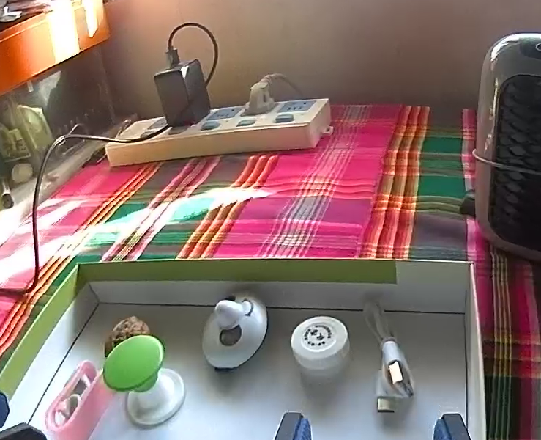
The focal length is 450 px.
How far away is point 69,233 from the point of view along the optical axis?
402mm

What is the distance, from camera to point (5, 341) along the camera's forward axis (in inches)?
11.63

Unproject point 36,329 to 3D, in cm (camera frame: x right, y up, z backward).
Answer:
(-14.2, -5.6, -23.8)

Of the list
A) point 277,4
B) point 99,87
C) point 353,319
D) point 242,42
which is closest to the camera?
point 353,319

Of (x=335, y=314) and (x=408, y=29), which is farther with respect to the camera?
(x=408, y=29)

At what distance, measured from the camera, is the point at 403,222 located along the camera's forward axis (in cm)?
29.4

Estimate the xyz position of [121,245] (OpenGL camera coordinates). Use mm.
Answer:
(-121, -16, -353)

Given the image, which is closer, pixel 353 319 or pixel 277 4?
pixel 353 319

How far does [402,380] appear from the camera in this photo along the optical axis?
171mm

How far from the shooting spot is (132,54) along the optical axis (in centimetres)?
64.0

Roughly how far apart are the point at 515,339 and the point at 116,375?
0.196m

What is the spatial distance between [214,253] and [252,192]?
78 mm

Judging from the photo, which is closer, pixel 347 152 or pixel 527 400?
pixel 527 400

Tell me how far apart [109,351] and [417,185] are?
24.6 cm

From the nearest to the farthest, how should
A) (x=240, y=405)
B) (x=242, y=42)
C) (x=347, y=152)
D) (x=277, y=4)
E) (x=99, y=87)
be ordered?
1. (x=240, y=405)
2. (x=347, y=152)
3. (x=277, y=4)
4. (x=242, y=42)
5. (x=99, y=87)

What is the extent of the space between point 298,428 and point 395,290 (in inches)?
5.06

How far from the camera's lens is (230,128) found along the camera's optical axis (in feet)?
1.460

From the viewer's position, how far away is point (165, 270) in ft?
0.843

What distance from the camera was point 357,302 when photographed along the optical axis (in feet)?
0.745

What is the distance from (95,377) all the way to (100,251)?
14.8cm

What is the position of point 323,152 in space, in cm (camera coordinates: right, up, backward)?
(4.7, 6.2, -41.1)

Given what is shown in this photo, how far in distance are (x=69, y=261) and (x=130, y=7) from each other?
42.8 centimetres

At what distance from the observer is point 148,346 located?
0.206m
